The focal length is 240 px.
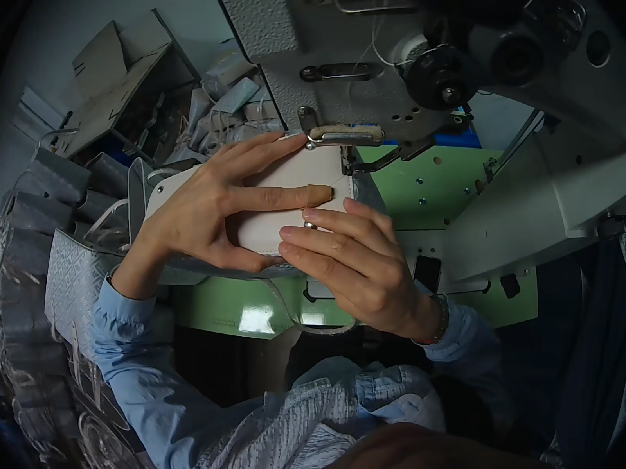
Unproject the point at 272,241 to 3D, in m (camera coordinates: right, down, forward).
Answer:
(-0.035, 0.006, 0.210)

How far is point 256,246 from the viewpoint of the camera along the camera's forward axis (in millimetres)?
211

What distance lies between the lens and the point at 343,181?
196mm

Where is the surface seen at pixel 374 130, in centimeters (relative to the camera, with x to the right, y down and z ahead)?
(3.1, -5.3, 11.1)

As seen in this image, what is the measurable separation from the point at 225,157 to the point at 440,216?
2.040ft

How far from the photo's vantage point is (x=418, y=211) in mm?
643

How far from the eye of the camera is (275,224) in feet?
0.70

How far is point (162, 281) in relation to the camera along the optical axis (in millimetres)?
498

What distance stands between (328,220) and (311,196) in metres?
0.03

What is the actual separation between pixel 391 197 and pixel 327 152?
0.51 metres

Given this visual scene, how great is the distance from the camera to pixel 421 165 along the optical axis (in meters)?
0.68

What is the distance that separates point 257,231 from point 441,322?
8.54 inches

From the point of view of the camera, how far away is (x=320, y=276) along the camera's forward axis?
6.68 inches

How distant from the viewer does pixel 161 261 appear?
20.2 cm

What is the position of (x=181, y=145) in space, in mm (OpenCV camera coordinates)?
(-1174, -796, 1815)

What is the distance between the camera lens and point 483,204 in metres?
0.36
